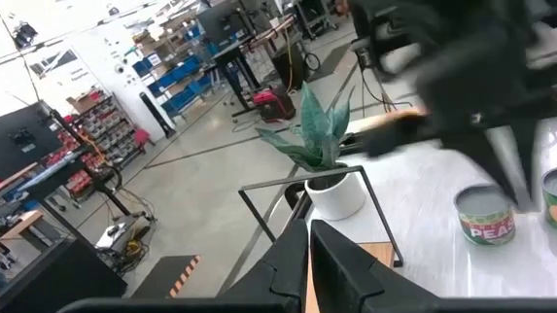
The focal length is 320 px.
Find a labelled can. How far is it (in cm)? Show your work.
Position in the image: (481, 202)
Endpoints: (476, 184), (494, 244)
Apparent span = sqrt((494 - 476)^2 + (244 - 184)^2) = 63 px
Physical span ≈ 8.0 cm
Depth = focal length * physical span / apparent span = 320 * 8.0 / 63 = 40.6 cm
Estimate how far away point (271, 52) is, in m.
4.70
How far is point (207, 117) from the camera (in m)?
6.05
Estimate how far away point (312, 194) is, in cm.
59.4
